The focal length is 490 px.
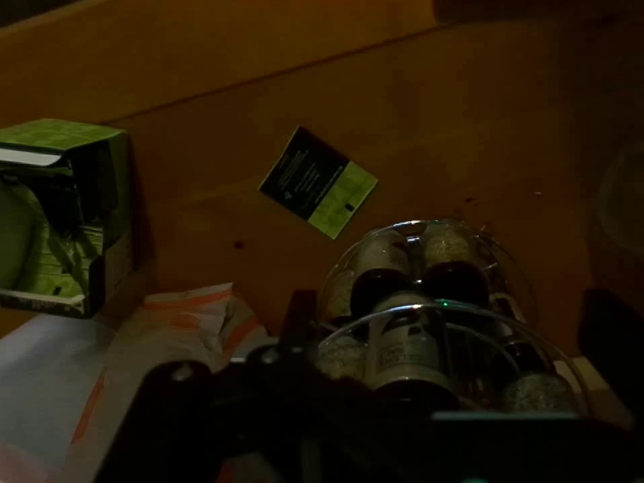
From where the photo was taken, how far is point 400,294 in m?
0.27

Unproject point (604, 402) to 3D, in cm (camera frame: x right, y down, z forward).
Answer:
(24.3, 13.9, 40.7)

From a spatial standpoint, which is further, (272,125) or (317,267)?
(317,267)

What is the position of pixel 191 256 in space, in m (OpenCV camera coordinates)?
(-0.118, 0.014, 0.458)

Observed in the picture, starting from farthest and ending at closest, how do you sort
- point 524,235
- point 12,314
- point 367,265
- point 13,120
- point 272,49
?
point 12,314 → point 13,120 → point 524,235 → point 272,49 → point 367,265

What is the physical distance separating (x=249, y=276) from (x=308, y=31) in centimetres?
21.6

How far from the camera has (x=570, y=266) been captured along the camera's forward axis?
40.6 centimetres

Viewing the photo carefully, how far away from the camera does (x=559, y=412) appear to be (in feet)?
0.83

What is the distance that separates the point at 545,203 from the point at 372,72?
0.17 m

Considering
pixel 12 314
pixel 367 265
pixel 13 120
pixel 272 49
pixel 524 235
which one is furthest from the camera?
pixel 12 314

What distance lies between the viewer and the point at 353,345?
28.3cm

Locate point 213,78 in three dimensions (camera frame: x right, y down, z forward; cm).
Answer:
(-8.4, -12.7, 39.1)

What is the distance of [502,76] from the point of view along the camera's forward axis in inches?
14.05

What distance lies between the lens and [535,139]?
370mm

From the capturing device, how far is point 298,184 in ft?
1.36

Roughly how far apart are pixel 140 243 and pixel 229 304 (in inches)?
3.89

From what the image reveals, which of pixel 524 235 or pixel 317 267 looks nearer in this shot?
pixel 524 235

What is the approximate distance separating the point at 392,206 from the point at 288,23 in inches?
6.35

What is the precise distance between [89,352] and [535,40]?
0.44 metres

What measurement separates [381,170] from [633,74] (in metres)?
0.20

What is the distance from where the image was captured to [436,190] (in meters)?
0.40

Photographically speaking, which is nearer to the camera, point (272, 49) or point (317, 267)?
point (272, 49)

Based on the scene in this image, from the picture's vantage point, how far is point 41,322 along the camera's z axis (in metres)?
0.48
